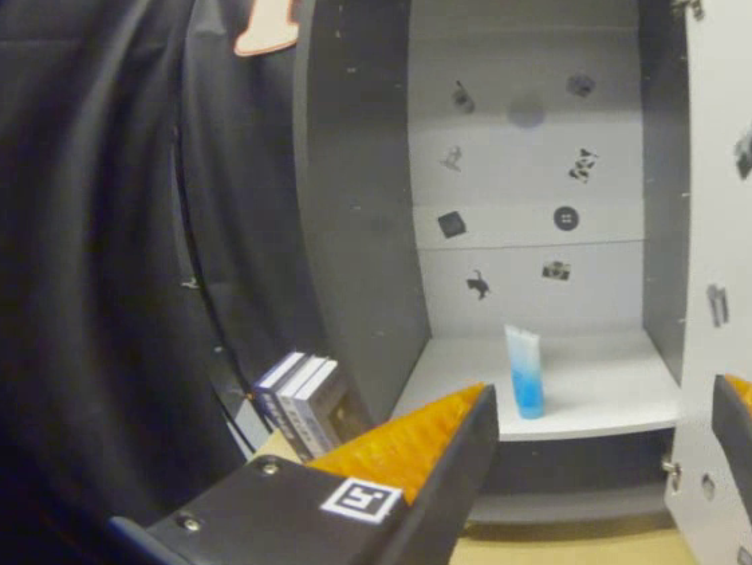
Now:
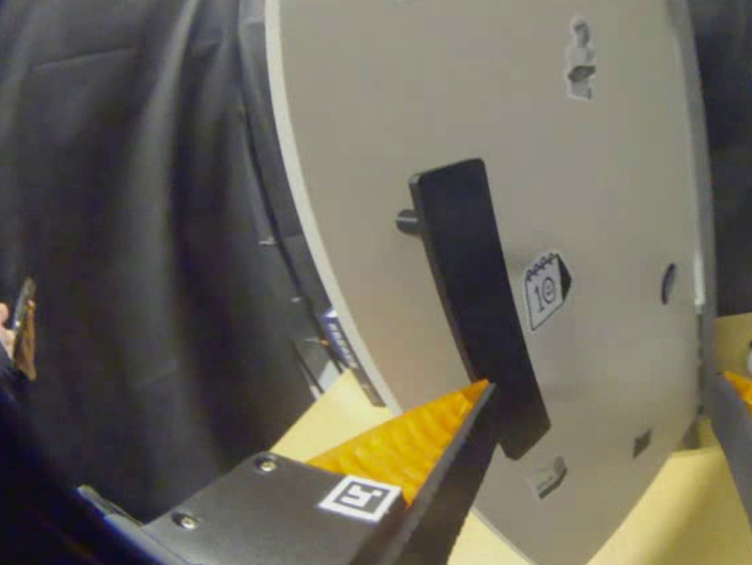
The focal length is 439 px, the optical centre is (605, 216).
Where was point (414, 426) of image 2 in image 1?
on the gripper
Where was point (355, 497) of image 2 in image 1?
on the gripper
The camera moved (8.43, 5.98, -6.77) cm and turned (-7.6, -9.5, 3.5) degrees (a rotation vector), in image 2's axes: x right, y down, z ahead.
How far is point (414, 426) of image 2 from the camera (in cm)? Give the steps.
Same point in image 1: it moves with the camera, so can't triangulate
Depth by eye ≈ 10.5 cm
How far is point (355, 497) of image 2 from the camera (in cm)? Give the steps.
Same point in image 1: it moves with the camera, so can't triangulate
Depth by eye ≈ 6.1 cm
